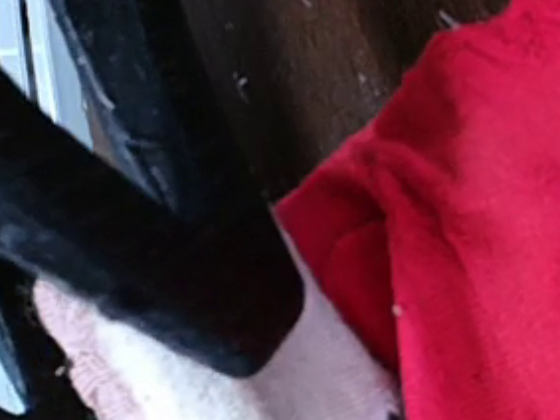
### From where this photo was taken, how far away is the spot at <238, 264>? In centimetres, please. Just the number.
6.7

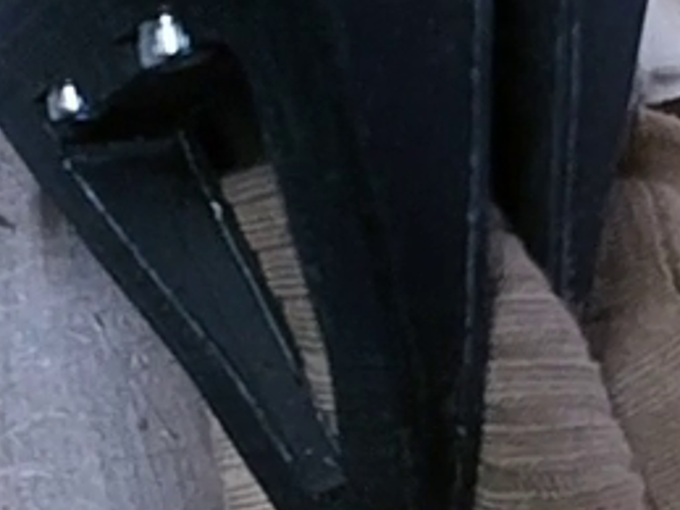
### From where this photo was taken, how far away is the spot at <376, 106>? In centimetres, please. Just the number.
6.5

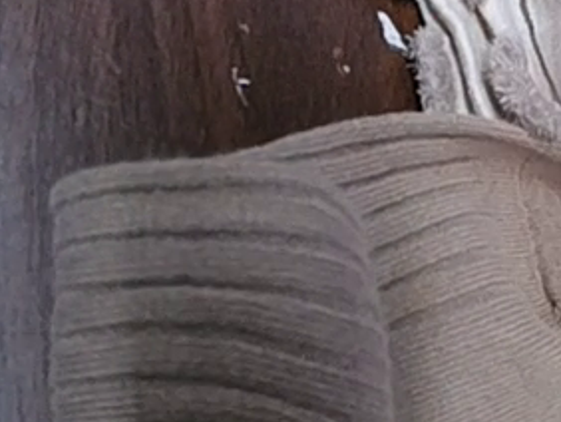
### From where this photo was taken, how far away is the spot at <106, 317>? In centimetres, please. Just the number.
8.4

